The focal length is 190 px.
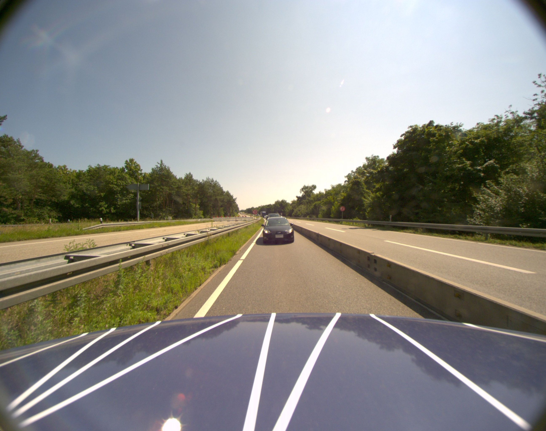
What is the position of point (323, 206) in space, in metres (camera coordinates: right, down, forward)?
(15.48, -3.43, 60.63)

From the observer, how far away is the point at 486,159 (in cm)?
2259

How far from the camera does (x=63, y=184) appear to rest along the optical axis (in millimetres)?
33202

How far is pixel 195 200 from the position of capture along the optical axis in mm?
62952

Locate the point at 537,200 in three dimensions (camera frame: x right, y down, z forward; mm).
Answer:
(13689, -870, 9982)

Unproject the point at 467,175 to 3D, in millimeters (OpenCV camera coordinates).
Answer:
(18784, -4114, 18608)

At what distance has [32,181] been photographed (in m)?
30.4

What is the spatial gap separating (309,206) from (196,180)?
1604 inches

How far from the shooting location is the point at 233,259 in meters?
7.55

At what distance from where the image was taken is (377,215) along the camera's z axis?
987 inches

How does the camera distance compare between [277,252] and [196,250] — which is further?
[277,252]

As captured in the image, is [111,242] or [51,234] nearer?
[111,242]

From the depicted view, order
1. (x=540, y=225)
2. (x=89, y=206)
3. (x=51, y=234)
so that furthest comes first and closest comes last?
1. (x=89, y=206)
2. (x=51, y=234)
3. (x=540, y=225)

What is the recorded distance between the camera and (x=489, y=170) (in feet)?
59.6

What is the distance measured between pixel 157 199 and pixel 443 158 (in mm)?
53480

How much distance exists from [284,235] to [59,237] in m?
15.3

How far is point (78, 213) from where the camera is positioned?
41.6 m

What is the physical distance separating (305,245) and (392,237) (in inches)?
256

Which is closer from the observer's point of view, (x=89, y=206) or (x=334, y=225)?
(x=334, y=225)

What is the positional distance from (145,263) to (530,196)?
17.5 metres

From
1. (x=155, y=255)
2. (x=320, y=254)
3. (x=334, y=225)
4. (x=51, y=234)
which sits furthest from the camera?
(x=334, y=225)

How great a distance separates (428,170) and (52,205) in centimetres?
6601

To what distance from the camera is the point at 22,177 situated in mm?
27759
